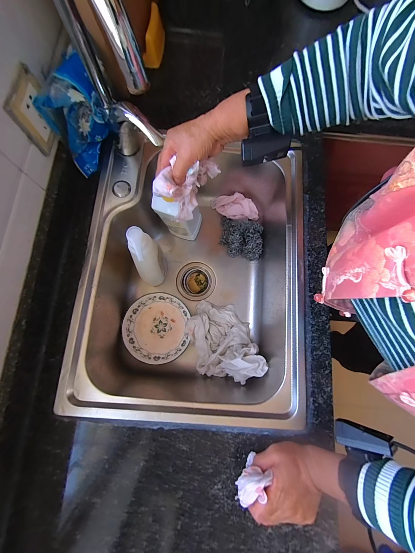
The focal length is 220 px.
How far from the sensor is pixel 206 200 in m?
0.657

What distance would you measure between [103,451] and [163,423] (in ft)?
0.348

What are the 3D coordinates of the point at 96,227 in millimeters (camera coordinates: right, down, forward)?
(-222, -99, 443)

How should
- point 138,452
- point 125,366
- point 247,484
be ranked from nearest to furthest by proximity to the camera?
1. point 247,484
2. point 138,452
3. point 125,366

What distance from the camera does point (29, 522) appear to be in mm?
347

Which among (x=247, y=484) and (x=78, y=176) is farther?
(x=78, y=176)

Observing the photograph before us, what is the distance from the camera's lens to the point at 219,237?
2.140ft

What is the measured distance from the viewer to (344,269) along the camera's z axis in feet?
0.755

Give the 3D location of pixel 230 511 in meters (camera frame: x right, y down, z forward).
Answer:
(0.037, 0.377, 0.354)

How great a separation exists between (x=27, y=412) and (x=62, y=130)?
48.7 centimetres

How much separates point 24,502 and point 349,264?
58.1 cm

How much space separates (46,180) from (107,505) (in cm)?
54.9

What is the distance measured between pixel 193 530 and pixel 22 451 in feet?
0.972

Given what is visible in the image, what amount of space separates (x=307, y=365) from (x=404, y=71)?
0.409m

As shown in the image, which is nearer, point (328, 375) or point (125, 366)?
point (328, 375)

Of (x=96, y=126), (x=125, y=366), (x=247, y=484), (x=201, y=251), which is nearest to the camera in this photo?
(x=247, y=484)

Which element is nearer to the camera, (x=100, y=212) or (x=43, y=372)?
(x=43, y=372)

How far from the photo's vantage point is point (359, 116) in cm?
30.0

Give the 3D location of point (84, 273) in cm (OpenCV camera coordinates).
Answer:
(-23.3, -0.6, 42.1)

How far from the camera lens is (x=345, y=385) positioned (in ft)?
3.714

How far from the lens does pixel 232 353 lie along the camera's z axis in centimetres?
50.5

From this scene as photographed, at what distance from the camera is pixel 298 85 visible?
27.8cm

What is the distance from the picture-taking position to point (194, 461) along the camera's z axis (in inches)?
14.47
